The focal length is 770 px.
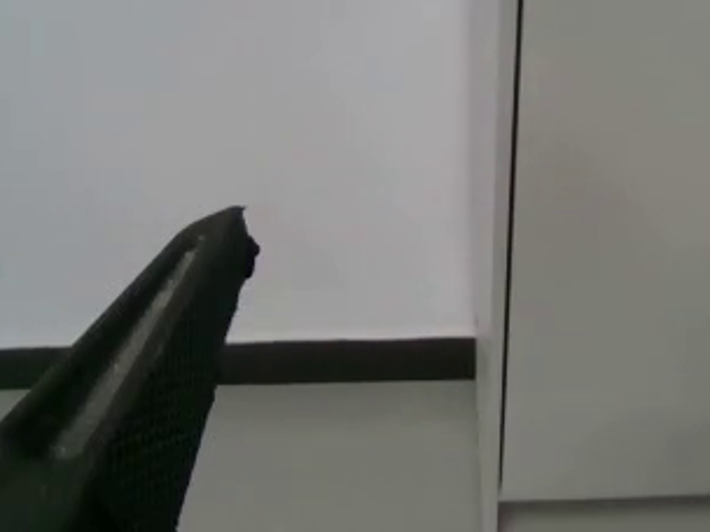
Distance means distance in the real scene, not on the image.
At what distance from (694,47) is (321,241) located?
1.795 ft

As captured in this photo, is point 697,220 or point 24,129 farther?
point 24,129

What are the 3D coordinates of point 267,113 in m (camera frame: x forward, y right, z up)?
(0.817, -0.091, 0.162)

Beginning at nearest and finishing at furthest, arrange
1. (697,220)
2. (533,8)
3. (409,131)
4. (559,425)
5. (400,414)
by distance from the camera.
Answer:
(533,8)
(697,220)
(559,425)
(409,131)
(400,414)

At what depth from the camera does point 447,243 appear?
0.901 meters

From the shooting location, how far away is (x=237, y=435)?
1.002 metres

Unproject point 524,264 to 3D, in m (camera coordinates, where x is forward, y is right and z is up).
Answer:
(0.548, 0.125, 0.001)

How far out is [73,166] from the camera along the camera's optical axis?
0.875m

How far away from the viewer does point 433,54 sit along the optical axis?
0.760 m

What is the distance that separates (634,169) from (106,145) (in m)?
0.586

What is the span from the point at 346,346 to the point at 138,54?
1.415 ft

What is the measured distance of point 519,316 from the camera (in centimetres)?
58.0

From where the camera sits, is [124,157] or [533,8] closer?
[533,8]

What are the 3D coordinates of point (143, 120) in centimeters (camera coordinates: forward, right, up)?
(83.4, -22.0, 15.4)

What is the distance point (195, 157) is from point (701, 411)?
58.7 centimetres

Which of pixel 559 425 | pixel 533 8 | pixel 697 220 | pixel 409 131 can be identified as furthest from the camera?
pixel 409 131

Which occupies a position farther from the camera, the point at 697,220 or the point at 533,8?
the point at 697,220

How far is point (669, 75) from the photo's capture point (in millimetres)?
446

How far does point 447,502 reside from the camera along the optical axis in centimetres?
90.7

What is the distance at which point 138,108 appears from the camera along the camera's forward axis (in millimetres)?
827

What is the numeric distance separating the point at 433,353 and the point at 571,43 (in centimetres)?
61.4

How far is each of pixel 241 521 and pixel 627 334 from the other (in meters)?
0.545

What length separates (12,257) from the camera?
3.137 feet
